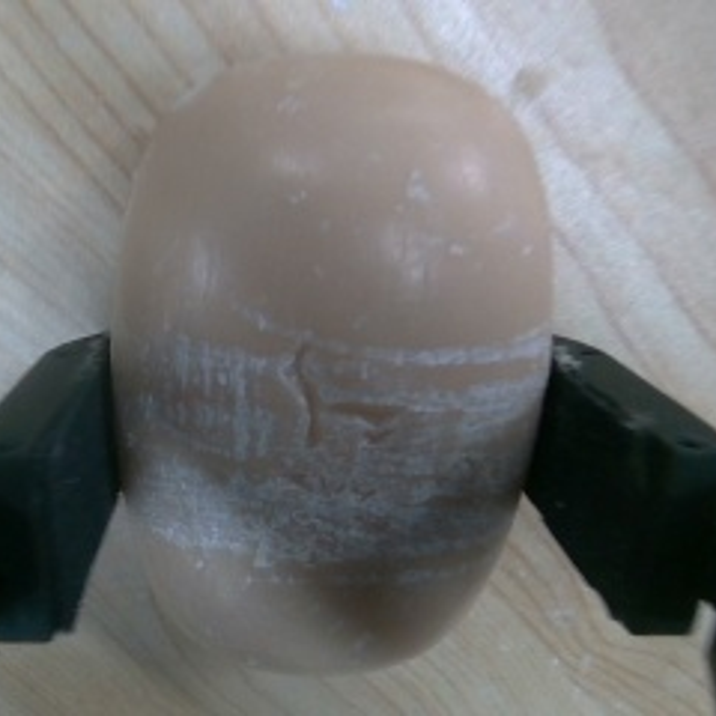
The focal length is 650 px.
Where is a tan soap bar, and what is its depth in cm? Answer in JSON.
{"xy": [335, 359], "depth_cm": 7.0}
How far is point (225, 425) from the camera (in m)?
0.074
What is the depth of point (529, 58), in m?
0.088
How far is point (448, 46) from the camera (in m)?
0.087
